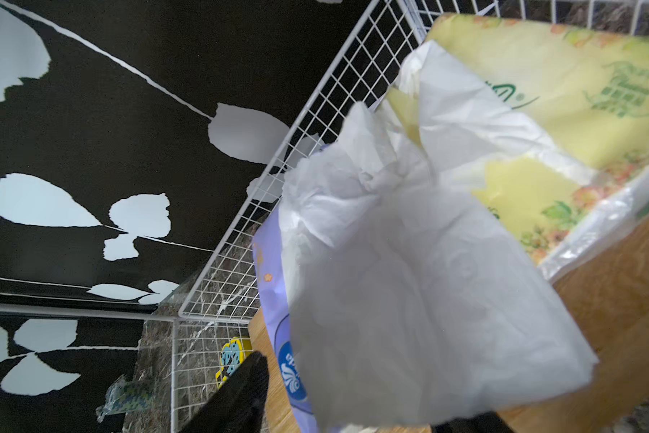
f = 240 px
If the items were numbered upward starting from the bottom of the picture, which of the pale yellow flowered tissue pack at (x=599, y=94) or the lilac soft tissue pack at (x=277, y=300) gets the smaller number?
The lilac soft tissue pack
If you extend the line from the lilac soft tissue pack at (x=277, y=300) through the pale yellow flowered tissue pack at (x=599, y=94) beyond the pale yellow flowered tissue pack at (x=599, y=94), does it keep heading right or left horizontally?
Right
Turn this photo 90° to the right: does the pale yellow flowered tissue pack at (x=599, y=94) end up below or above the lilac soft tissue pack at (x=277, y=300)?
Below
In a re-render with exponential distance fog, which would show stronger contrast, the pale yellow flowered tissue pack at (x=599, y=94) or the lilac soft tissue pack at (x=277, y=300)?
The pale yellow flowered tissue pack
